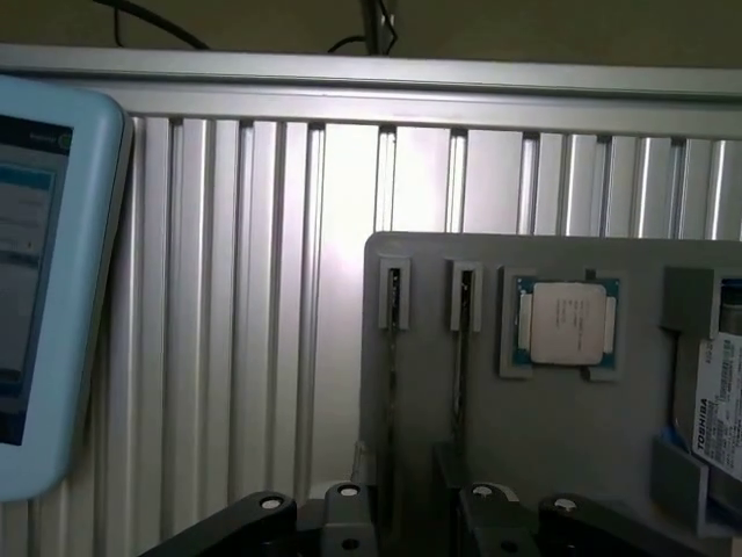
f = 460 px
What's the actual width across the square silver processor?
About 39 mm across.
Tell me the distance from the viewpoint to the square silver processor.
Roughly 233 mm from the viewpoint.
